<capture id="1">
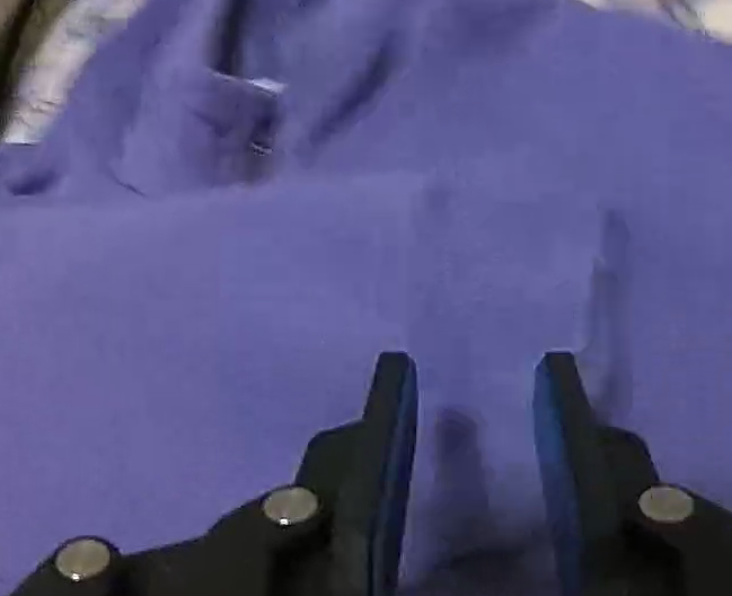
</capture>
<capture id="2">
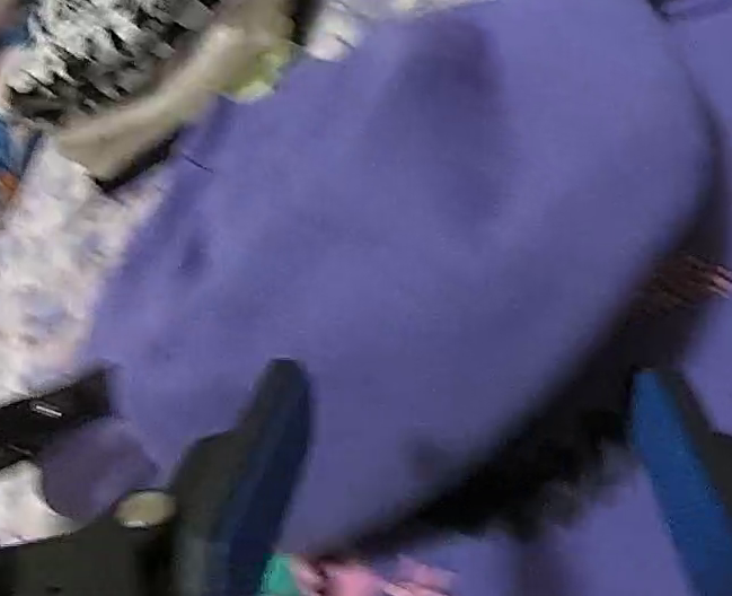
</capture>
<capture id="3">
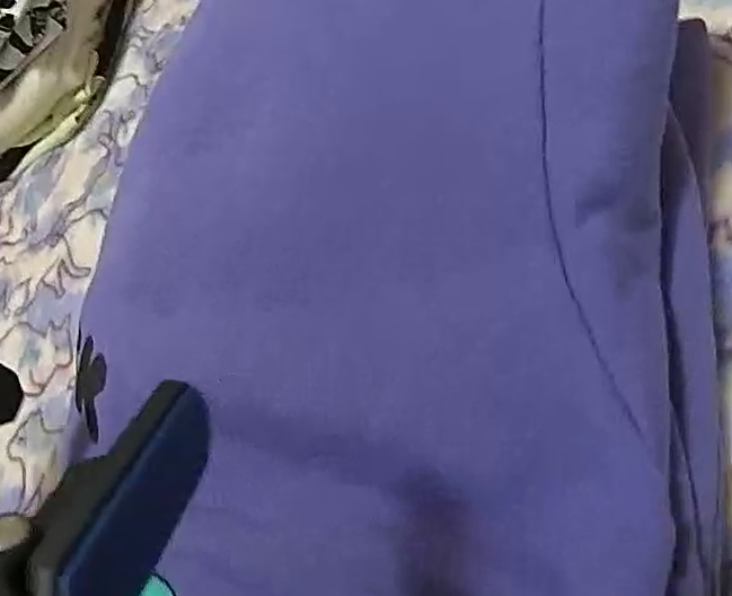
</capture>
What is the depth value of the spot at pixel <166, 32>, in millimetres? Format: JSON {"estimate_mm": 534}
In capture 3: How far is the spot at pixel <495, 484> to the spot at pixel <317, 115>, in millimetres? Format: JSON {"estimate_mm": 125}
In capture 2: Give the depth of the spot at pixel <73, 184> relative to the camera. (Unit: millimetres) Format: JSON {"estimate_mm": 719}
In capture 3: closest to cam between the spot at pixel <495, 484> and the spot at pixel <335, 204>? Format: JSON {"estimate": "spot at pixel <495, 484>"}
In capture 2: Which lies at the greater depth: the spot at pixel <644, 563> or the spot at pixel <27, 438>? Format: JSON {"estimate": "spot at pixel <27, 438>"}
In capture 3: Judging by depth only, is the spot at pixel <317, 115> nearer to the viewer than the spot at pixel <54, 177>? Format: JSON {"estimate": true}
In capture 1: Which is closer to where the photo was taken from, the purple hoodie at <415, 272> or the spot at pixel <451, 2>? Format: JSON {"estimate": "purple hoodie at <415, 272>"}
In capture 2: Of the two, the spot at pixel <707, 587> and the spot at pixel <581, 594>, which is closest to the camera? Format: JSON {"estimate": "spot at pixel <707, 587>"}
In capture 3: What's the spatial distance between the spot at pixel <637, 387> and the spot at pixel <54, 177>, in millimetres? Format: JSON {"estimate_mm": 506}
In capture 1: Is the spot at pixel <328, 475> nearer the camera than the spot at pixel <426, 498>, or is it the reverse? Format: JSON {"estimate": "spot at pixel <328, 475>"}
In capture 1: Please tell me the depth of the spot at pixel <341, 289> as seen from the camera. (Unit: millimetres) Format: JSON {"estimate_mm": 195}
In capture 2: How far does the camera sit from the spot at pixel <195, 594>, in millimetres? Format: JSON {"estimate_mm": 75}
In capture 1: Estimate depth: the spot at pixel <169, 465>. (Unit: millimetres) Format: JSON {"estimate_mm": 193}
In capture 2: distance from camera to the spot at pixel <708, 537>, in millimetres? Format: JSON {"estimate_mm": 79}
